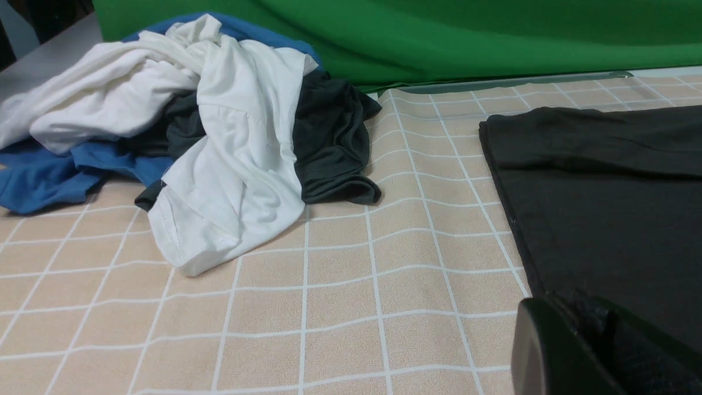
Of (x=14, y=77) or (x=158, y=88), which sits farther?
(x=14, y=77)

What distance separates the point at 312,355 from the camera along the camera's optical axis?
30.6 centimetres

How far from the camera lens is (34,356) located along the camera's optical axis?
1.072ft

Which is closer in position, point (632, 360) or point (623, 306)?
point (632, 360)

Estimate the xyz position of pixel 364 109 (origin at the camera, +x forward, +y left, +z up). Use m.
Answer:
(0.562, -0.015, 0.094)

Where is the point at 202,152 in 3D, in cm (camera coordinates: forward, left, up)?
(47.1, 13.2, 4.0)

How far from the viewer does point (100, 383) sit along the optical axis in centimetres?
30.5

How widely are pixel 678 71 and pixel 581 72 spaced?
0.353ft

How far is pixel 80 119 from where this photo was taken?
52.2 cm

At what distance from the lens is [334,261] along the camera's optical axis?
1.230ft

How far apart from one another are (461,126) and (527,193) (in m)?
0.136

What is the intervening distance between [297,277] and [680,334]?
0.234m

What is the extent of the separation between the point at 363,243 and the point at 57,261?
0.769ft

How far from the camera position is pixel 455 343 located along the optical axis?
0.992 ft

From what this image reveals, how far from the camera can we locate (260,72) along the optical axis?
51.2cm

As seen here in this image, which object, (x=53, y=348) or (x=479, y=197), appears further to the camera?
(x=479, y=197)

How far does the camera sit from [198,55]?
0.542m

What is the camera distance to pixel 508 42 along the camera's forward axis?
620 mm

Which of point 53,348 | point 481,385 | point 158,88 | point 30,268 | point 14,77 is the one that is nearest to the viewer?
point 481,385

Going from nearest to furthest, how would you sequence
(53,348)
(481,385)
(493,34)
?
1. (481,385)
2. (53,348)
3. (493,34)

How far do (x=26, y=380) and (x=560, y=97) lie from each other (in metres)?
0.539

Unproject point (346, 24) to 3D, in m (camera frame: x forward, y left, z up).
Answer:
(0.603, 0.005, 0.197)

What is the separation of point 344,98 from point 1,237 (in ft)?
1.074
